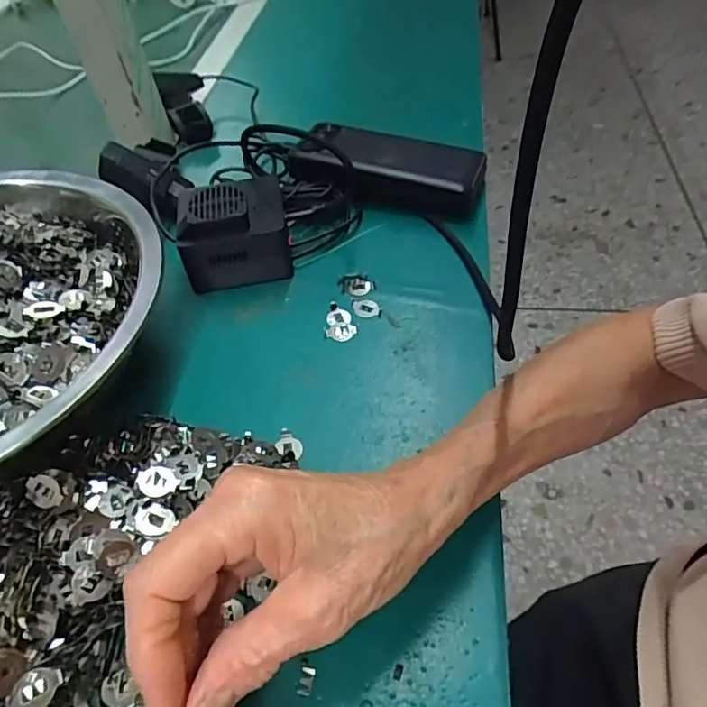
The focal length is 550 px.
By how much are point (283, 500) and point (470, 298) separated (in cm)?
23.9

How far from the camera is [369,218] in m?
0.447

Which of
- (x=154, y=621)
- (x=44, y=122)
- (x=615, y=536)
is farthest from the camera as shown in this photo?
(x=615, y=536)

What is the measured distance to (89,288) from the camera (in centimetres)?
33.4

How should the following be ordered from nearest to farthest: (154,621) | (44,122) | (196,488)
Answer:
(154,621), (196,488), (44,122)

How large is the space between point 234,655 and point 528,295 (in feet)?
4.593

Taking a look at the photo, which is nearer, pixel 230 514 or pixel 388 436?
pixel 230 514

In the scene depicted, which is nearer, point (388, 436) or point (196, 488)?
point (196, 488)

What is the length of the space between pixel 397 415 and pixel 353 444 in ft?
0.105

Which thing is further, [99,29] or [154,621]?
[99,29]

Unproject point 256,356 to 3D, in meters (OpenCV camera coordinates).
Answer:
(-0.064, 0.002, 0.364)

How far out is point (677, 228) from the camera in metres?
1.579

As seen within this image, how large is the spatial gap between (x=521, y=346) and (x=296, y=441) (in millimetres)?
1112

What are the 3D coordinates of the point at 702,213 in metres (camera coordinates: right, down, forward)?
(1.032, -0.414, 1.629)

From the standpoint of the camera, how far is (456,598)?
25.7cm

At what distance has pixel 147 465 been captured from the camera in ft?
0.971

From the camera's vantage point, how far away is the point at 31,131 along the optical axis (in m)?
0.682

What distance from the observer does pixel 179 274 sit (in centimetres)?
41.1

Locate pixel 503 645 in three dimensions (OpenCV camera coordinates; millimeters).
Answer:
(67, 130, 245)

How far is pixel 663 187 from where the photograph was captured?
5.574ft

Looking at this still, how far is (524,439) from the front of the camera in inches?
10.30

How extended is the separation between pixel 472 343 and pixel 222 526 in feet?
0.731

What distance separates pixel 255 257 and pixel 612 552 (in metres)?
0.929
